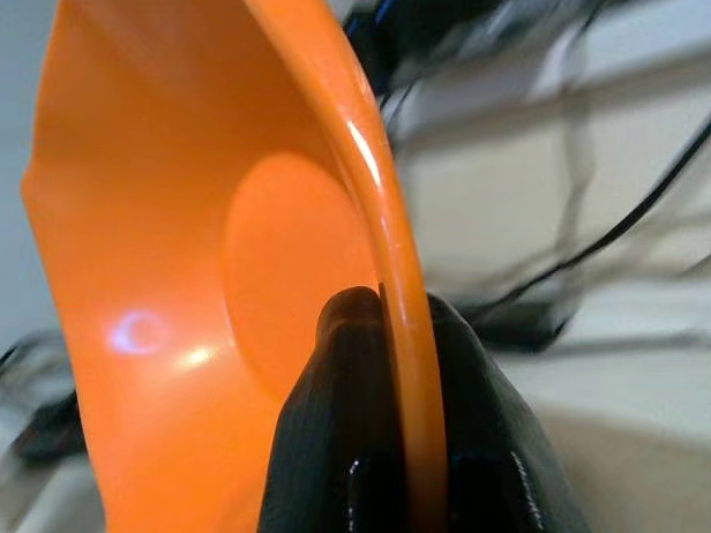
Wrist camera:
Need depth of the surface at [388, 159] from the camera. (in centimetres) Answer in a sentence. From the lens, the surface at [388, 159] is about 5.8 centimetres away.
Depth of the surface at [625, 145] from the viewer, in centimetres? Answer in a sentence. The distance between the lens and the surface at [625, 145] is 34.4 centimetres.
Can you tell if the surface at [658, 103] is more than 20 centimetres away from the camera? Yes
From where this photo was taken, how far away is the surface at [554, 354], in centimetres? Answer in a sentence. The surface at [554, 354] lies at roughly 37.6 centimetres from the camera.
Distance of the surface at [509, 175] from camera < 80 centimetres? Yes
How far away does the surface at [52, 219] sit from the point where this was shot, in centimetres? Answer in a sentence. The surface at [52, 219] is at a depth of 18.7 centimetres.
